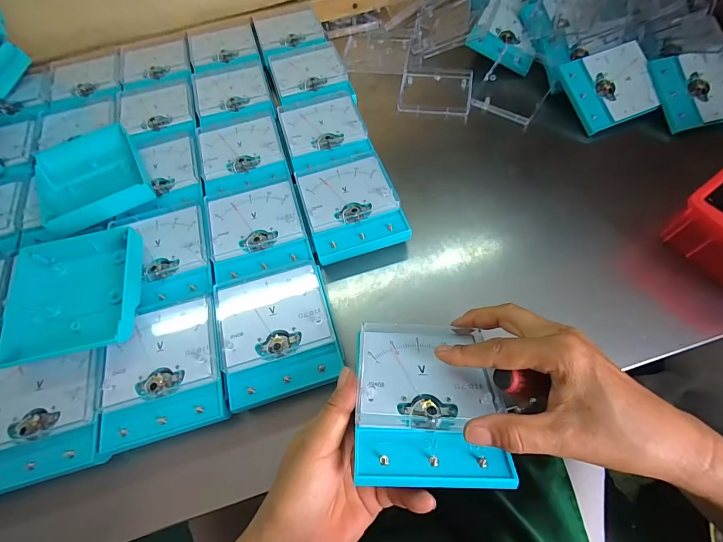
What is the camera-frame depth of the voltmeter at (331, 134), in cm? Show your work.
Edge pixels: (286, 144), (364, 122)
Physical span parallel to the image plane ≈ 10.4 cm
Apparent span = √((364 − 286)² + (144 − 122)²) = 81 px
Focal length ≈ 350 px
Distance from the camera = focal length × physical span / apparent span = 350 × 10.4 / 81 = 44.9 cm
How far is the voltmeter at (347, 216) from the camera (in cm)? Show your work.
Edge pixels: (308, 223), (397, 195)
Physical span parallel to the image plane ≈ 10.4 cm
Apparent span = √((397 − 308)² + (223 − 195)²) = 93 px
Distance from the camera = focal length × physical span / apparent span = 350 × 10.4 / 93 = 39.1 cm
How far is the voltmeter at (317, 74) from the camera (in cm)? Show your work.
Edge pixels: (275, 89), (347, 71)
Physical span parallel to the image plane ≈ 10.6 cm
Apparent span = √((347 − 275)² + (89 − 71)²) = 74 px
Distance from the camera = focal length × physical span / apparent span = 350 × 10.6 / 74 = 50.1 cm
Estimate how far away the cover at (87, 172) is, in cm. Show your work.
Edge pixels: (38, 202), (142, 163)
Physical span parallel to the image plane ≈ 12.8 cm
Apparent span = √((142 − 38)² + (202 − 163)²) = 111 px
Distance from the camera = focal length × physical span / apparent span = 350 × 12.8 / 111 = 40.4 cm
